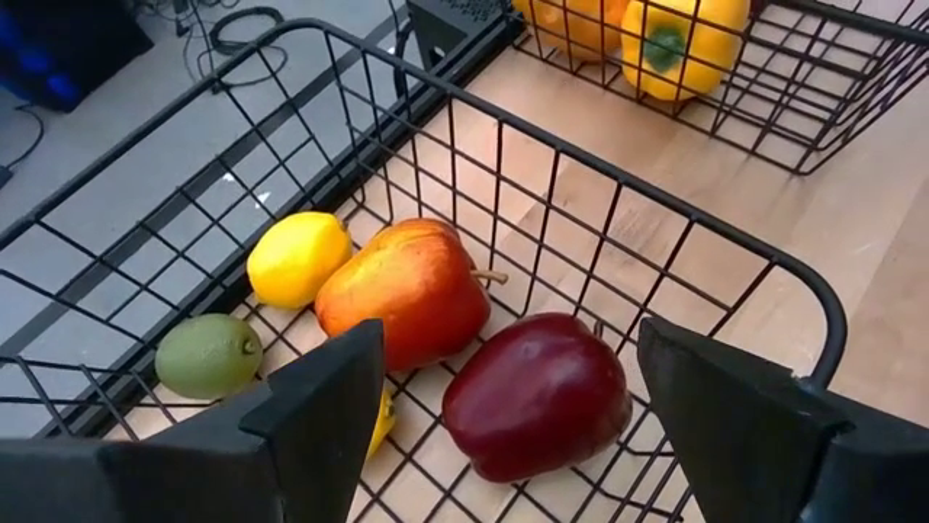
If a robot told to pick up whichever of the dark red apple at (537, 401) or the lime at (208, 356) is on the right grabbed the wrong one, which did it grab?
The lime

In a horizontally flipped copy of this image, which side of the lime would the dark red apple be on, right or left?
Left

